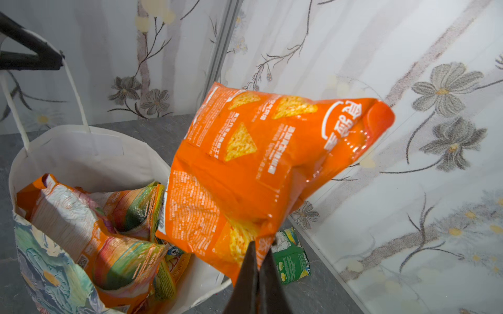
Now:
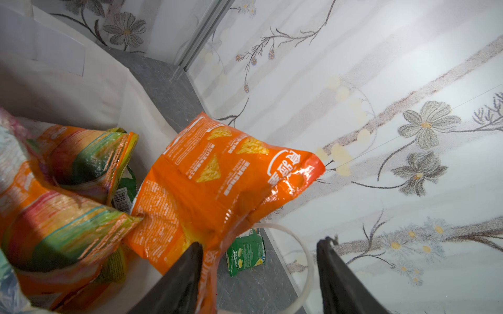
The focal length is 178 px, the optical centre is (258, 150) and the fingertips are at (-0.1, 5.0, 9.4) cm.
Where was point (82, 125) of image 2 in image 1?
[132, 186]
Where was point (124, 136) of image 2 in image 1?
[154, 188]
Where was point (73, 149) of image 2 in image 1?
[125, 206]
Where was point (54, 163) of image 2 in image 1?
[115, 219]
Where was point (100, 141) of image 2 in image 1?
[139, 196]
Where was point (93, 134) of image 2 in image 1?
[135, 192]
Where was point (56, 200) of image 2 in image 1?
[113, 242]
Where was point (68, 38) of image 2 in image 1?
[110, 136]
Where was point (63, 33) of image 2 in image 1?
[107, 134]
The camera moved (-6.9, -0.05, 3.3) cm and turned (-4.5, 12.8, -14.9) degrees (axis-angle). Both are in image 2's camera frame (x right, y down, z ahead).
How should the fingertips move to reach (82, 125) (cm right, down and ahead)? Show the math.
Match in image 1: (132, 186)
Lens distortion: small
With the camera's turn undone = (132, 186) rotated by (4.5, -12.8, 14.9) degrees = (56, 132)
Parallax in x = 56 - 82 = -26 px
Pixels from centre = 56 - 258 = -202 px
Depth = (focal length × move right - pixels from centre × move ahead) / parallax = (178 × (-6.9) - (-202) × 3.3) / (-26) = (-1228.2 - (-666.6)) / (-26) = -561.6 / (-26) = 21.6 cm
Right of the camera ≈ -21.4 cm
Down from the camera ≈ -2.9 cm
From the fingertips = (right, down, depth) - fingertips = (-21.4, -2.9, 21.6) - (-0.1, 5.0, 9.4) = (-21.3, -7.9, 12.2) cm
If I closed now, would that point be between the fingertips? no
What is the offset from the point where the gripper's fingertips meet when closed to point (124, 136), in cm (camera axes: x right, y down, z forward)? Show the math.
Match in image 1: (154, 188)
Lens distortion: small
With the camera's turn undone = (154, 188) rotated by (4.5, -12.8, 14.9) degrees = (87, 141)
Parallax in x = 87 - 124 = -37 px
Pixels from centre = 87 - 258 = -171 px
Depth = (focal length × move right - pixels from centre × move ahead) / parallax = (178 × (-6.9) - (-171) × 3.3) / (-37) = (-1228.2 - (-564.3)) / (-37) = -663.9 / (-37) = 17.9 cm
Right of the camera = (x - centre x) × depth / focal length = (124 - 258) × 17.9 / 178 = -13.5 cm
Down from the camera = (y - centre y) × depth / focal length = (136 - 150) × 17.9 / 178 = -1.4 cm
From the fingertips = (right, down, depth) - fingertips = (-13.5, -1.4, 17.9) - (-0.1, 5.0, 9.4) = (-13.4, -6.4, 8.5) cm
If I closed now, would that point be between the fingertips? no
